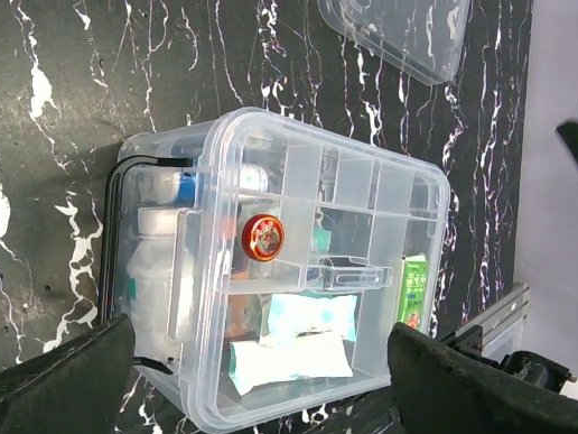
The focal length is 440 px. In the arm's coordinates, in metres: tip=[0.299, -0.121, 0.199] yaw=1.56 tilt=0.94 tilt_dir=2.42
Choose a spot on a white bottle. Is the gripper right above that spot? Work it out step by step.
White bottle: pixel (150, 268)
Spot straight below the gripper: (73, 257)
Gap right in the image: about 0.036 m
Gap up in the image: about -0.007 m
Image right, in the arm's axes = (cos(yaw), sin(yaw)) = (cos(1.56), sin(1.56)) = (0.011, 1.000)
Image up, in the arm's axes = (-sin(yaw), cos(yaw)) = (-1.000, 0.011)
Move = gap right * image right + gap up * image up = 0.036 * (0.011, 1.000) + (-0.007) * (-1.000, 0.011) = (0.007, 0.036) m
Goal = tip + move = (0.299, -0.121) + (0.007, 0.036) = (0.306, -0.085) m
Distance to move = sqrt(0.007^2 + 0.036^2) = 0.037 m
Lined up (within 0.02 m)? 0.037 >= 0.02, so no
